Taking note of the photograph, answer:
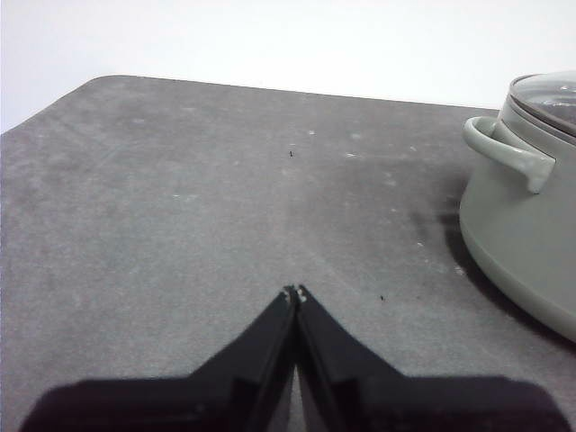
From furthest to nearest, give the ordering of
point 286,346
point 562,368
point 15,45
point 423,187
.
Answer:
point 15,45 → point 423,187 → point 562,368 → point 286,346

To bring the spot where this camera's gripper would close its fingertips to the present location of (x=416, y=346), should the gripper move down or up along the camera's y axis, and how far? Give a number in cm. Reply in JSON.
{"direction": "down", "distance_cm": 6.0}

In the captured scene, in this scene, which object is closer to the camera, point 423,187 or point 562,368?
point 562,368

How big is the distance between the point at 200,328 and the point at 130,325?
0.144ft

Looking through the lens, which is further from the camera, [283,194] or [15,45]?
[15,45]

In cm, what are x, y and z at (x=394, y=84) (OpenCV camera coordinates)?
(18.4, -24.5, 75.6)

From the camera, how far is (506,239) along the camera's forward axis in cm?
28.9

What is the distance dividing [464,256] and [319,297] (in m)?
0.147

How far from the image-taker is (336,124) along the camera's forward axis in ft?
2.044

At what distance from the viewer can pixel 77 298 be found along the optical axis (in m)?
0.280

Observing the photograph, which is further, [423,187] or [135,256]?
[423,187]

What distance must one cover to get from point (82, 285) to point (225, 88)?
1.711 feet

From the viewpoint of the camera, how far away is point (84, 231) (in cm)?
34.2

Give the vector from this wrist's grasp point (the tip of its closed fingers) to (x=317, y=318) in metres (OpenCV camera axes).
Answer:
(0.006, -0.001, -0.028)

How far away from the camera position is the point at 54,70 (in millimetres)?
709

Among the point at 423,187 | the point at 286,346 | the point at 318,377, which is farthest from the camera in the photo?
the point at 423,187

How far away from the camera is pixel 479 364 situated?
26.4 centimetres

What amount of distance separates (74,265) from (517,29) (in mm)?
763

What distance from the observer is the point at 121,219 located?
0.362 meters

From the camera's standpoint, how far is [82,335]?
0.255 m

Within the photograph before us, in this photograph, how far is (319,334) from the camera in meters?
0.096

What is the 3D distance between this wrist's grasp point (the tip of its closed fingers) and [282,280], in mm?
183

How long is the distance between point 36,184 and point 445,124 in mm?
577

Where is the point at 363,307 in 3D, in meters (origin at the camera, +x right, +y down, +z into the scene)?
(0.050, 0.066, 0.299)

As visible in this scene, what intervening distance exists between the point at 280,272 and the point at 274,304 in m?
0.209

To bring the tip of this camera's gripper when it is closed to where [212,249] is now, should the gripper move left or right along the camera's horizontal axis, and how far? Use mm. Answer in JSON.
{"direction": "left", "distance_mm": 68}

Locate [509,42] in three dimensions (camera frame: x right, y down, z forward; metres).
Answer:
(0.375, -0.303, 0.715)
